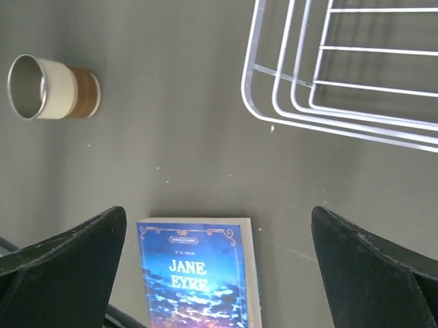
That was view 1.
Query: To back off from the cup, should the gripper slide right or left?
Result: right
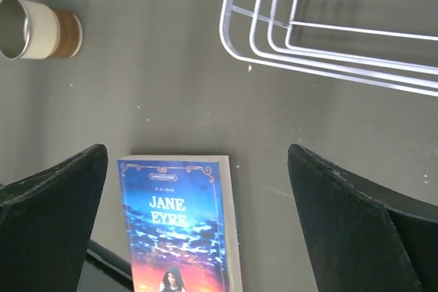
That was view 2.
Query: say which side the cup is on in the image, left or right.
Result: left
